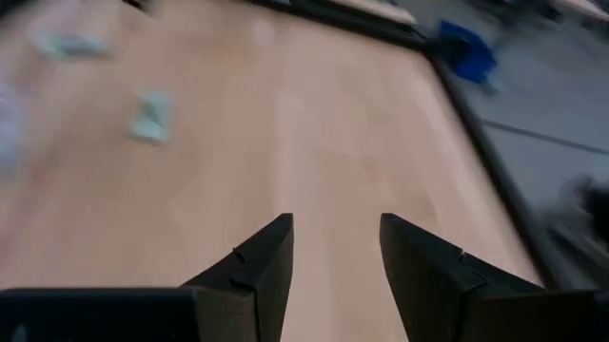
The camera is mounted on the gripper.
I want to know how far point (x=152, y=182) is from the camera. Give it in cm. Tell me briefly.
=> The camera sees point (x=152, y=182) at a depth of 27 cm.
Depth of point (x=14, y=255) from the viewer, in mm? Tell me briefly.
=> Relative to the camera, point (x=14, y=255) sits at a depth of 206 mm.
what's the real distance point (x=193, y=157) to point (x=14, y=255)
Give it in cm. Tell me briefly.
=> Straight-line distance, point (x=193, y=157) to point (x=14, y=255): 15 cm.
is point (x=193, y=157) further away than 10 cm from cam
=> Yep.
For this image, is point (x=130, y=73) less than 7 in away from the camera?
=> Nope.
